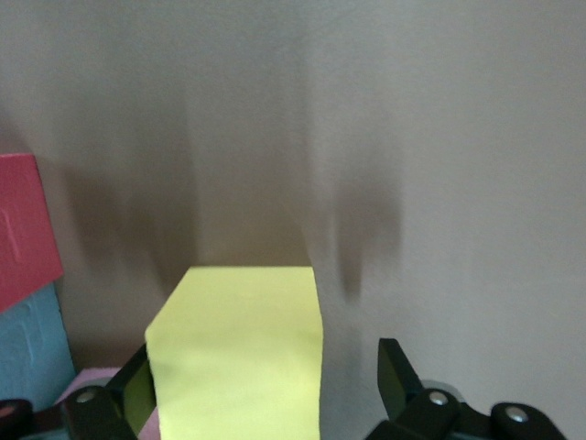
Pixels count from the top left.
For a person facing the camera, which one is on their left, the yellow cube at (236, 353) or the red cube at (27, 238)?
the yellow cube
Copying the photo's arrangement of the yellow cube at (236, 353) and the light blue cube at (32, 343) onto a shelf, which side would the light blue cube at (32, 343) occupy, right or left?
left
